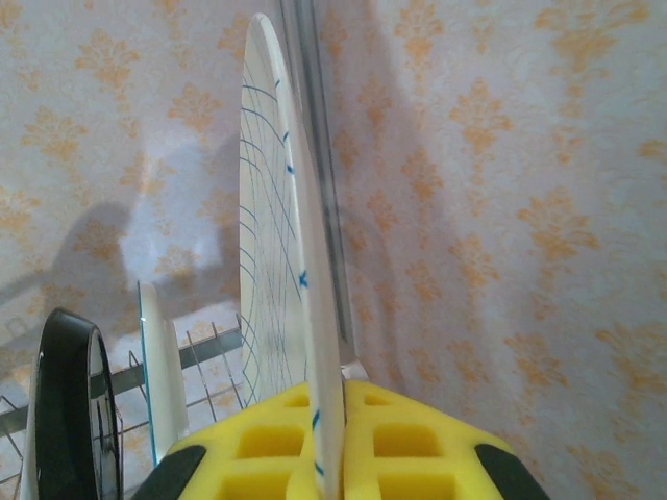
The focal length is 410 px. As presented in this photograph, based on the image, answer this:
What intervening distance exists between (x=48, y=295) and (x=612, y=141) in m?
0.560

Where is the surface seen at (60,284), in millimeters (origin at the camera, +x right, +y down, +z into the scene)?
(-325, 45, 473)

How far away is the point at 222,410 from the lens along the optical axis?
660mm

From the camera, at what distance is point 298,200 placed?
69 mm

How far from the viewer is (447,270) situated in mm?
394

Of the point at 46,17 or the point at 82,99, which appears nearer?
the point at 46,17

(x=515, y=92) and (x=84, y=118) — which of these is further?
(x=84, y=118)

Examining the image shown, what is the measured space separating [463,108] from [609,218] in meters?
0.131

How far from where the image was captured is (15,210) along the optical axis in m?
0.425

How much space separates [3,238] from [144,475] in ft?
1.398

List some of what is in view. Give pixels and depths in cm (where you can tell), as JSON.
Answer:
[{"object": "dark-rimmed plate", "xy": [63, 417], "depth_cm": 24.4}, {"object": "rack wires", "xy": [214, 349]}, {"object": "pale plate", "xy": [162, 385], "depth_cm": 25.1}]

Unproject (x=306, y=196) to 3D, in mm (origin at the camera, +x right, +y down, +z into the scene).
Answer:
(-5, -9, 69)

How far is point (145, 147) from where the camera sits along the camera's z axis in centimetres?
45.8

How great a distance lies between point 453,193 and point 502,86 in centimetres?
10.1

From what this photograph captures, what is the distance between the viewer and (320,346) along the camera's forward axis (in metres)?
0.064

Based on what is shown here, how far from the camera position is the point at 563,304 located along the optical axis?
285 millimetres

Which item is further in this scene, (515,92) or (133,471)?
(133,471)

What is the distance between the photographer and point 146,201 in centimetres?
48.1
